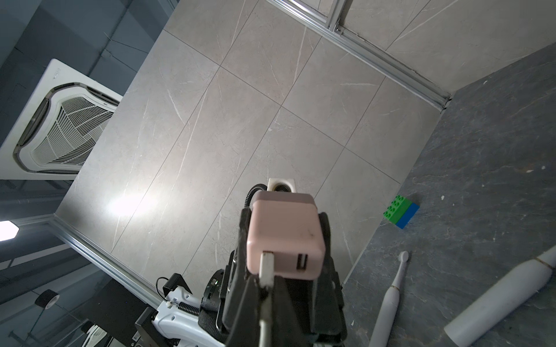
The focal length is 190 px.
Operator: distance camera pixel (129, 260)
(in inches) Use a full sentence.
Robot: Along the camera's viewing axis, pixel (129, 260) is 25.3 in out.
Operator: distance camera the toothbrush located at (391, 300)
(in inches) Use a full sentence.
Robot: Along the camera's viewing axis, the toothbrush located at (391, 300) is 14.7 in out.
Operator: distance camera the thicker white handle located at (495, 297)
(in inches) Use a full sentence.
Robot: Along the camera's viewing axis, the thicker white handle located at (495, 297) is 9.3 in out.
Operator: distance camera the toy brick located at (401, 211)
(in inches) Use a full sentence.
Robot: Along the camera's viewing axis, the toy brick located at (401, 211) is 18.2 in out.
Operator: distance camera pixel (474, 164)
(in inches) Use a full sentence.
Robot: Along the camera's viewing axis, pixel (474, 164) is 15.2 in out.
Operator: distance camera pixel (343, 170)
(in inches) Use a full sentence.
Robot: Along the camera's viewing axis, pixel (343, 170) is 25.5 in out.
